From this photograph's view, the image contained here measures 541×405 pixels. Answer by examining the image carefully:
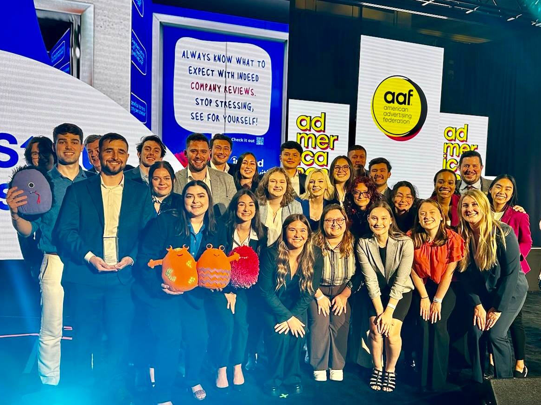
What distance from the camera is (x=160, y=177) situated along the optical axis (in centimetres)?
330

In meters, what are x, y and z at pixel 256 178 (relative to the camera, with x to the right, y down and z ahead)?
(-0.10, -0.17, 3.71)

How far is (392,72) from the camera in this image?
16.6ft

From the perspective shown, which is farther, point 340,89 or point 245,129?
point 340,89

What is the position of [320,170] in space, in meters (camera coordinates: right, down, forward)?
(0.35, -0.23, 3.73)

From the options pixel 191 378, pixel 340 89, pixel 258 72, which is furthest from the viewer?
pixel 340 89

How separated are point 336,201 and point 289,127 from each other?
63.3 inches

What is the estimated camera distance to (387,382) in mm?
3522

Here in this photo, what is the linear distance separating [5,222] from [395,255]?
254 centimetres

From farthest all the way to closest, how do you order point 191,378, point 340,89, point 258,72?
point 340,89 > point 258,72 > point 191,378

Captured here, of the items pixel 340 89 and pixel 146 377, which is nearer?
pixel 146 377

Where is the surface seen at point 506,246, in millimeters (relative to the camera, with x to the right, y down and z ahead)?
(1627, 300, 3592)

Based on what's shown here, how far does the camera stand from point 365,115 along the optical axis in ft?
16.9

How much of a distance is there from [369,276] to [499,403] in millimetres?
1101

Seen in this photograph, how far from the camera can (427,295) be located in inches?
143

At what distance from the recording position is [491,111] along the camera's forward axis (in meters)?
6.57

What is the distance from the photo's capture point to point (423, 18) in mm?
6504

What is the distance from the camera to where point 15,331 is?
390cm

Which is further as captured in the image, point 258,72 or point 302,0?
point 302,0

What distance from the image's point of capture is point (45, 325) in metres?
3.19

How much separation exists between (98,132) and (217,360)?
165 centimetres

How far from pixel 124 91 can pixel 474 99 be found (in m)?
4.56

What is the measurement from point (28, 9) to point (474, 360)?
12.5 ft
